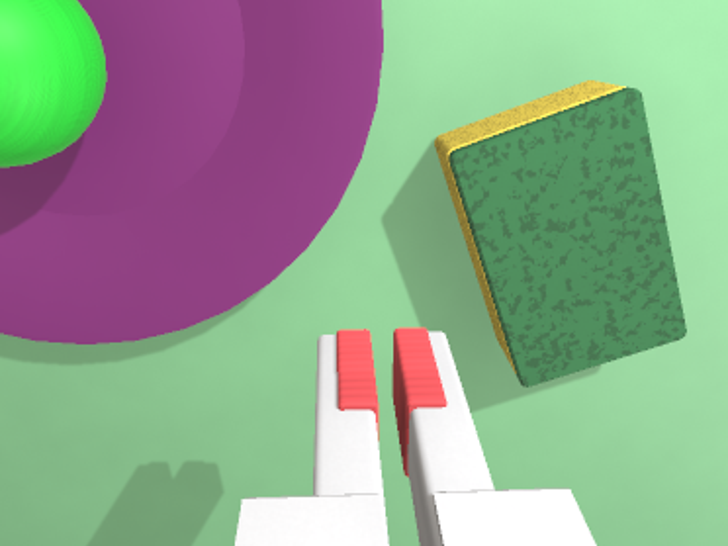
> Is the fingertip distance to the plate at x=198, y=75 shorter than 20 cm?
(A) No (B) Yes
(B)
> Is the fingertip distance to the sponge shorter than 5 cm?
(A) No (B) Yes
(A)
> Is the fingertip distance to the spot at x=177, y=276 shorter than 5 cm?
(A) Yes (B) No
(B)
